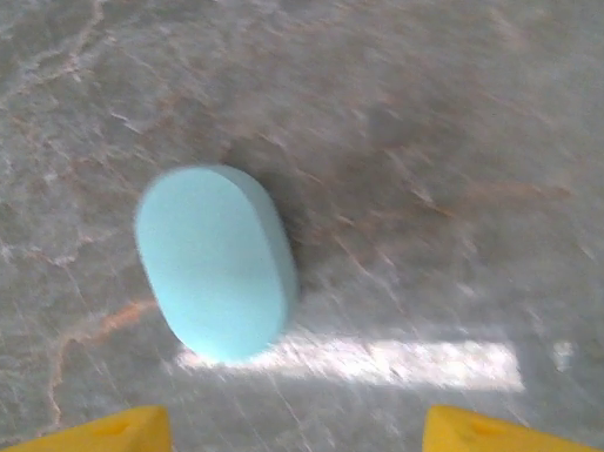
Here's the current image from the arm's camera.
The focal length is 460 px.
* **distance, fingertips to the teal oval charging case near x=213, y=245:** 6 centimetres
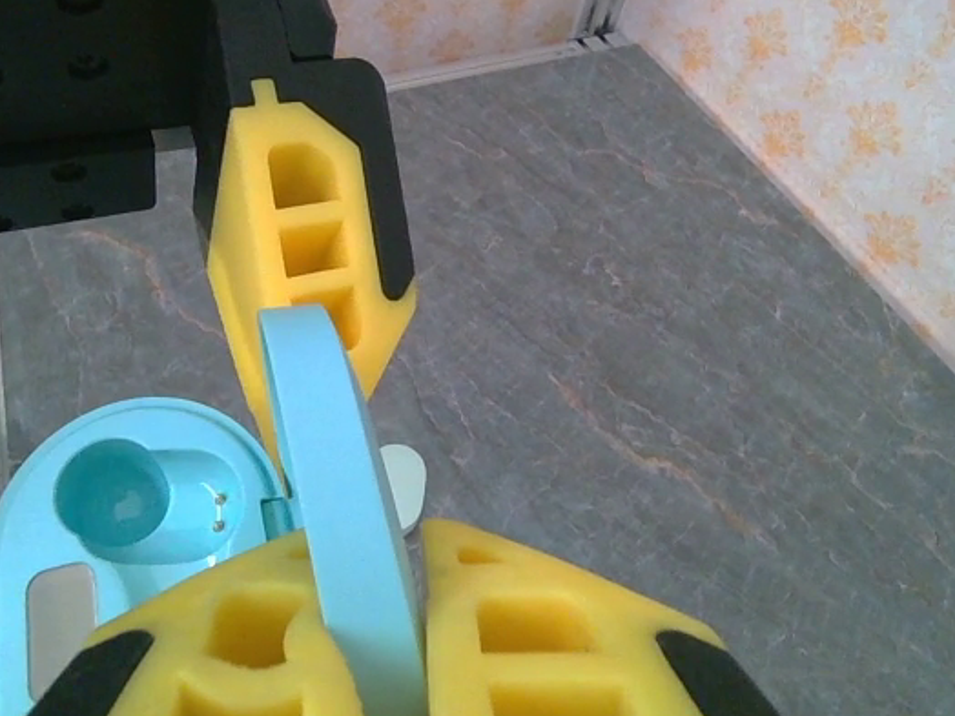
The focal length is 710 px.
* **distance, fingertips to the pale mint oval case near x=152, y=490:** 4 centimetres
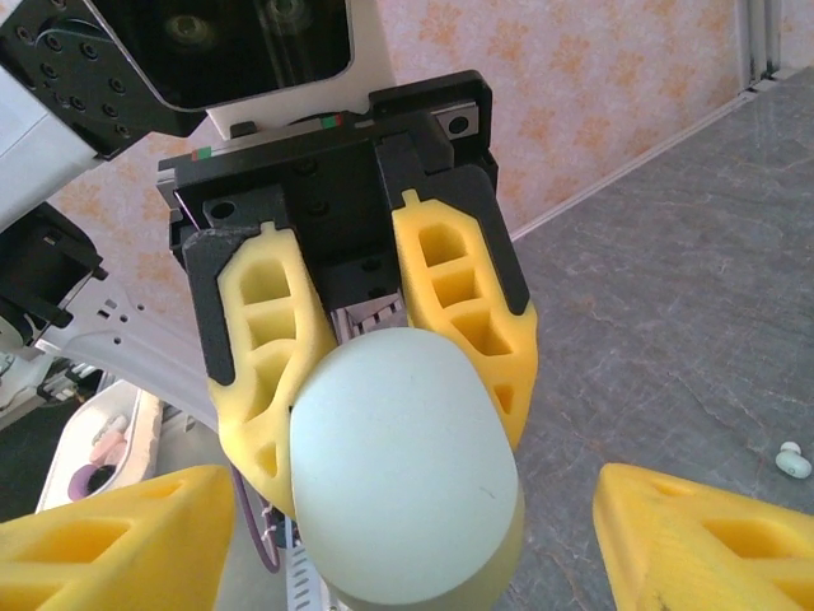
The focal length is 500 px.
* **distance, fingertips to the pale mint-white earbud near x=790, y=461:** 40 centimetres
